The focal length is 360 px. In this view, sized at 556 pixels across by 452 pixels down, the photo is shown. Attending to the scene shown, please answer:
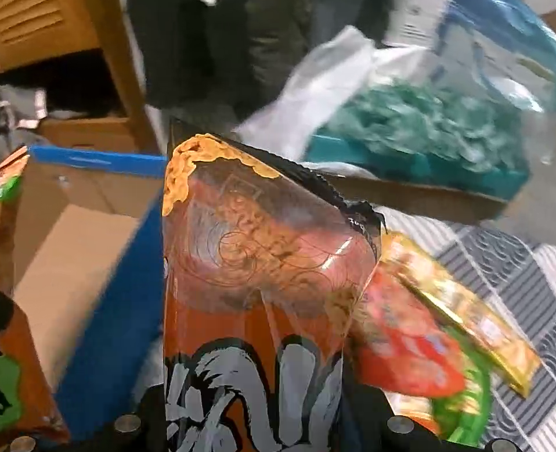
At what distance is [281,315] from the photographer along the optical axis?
81mm

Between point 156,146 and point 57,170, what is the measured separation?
53.7 cm

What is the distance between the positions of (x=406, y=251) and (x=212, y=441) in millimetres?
297

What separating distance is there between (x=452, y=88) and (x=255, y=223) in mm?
536

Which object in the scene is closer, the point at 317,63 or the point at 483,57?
the point at 483,57

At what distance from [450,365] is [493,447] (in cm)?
18.6

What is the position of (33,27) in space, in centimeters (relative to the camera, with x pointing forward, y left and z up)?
(57.9, 53.6, 47.0)

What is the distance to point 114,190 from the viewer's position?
365 millimetres

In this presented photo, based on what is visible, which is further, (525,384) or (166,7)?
(166,7)

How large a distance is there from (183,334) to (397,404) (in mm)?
233

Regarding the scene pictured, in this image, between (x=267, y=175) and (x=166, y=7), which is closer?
(x=267, y=175)

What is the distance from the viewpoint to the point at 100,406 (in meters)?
0.236

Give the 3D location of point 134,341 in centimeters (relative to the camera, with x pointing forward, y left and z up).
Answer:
(28.2, 12.4, -9.8)

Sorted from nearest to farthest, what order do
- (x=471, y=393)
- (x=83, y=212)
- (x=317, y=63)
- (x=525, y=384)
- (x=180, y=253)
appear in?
1. (x=180, y=253)
2. (x=471, y=393)
3. (x=525, y=384)
4. (x=83, y=212)
5. (x=317, y=63)

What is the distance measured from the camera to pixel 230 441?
0.070m

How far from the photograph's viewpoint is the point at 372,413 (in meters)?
0.081

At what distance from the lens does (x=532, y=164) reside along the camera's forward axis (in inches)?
15.62

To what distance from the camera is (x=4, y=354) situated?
116mm

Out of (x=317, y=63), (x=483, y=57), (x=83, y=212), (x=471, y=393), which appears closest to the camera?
(x=471, y=393)

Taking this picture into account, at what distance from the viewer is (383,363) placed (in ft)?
0.738

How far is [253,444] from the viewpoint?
0.234ft

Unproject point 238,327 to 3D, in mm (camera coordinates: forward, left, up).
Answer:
(77, 9, -22)

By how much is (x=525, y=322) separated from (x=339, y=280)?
344mm
